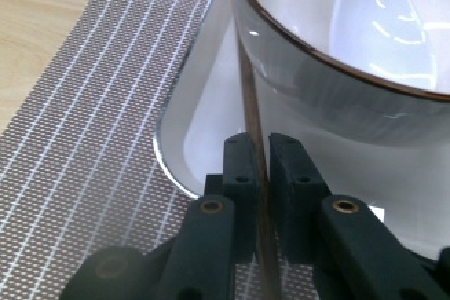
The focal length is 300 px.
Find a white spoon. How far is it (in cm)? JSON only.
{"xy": [383, 22], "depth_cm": 11.9}
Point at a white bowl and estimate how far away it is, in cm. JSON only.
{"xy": [362, 92], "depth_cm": 7.0}
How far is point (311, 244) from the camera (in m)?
0.077
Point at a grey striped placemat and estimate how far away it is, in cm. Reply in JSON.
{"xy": [72, 154], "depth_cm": 13.4}
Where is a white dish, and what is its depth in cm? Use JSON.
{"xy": [208, 136], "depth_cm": 13.4}
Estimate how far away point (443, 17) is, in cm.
11.7
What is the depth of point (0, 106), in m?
0.147
